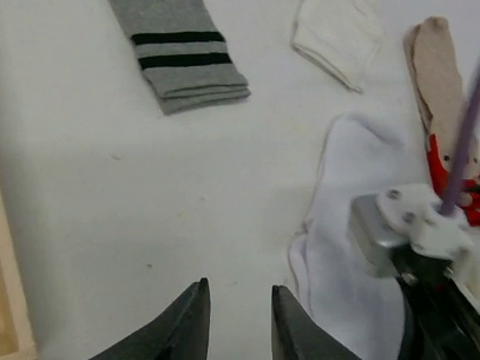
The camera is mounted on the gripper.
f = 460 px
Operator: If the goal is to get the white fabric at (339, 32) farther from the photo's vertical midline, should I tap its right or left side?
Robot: left
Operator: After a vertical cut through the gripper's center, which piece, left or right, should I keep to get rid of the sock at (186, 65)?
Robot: right
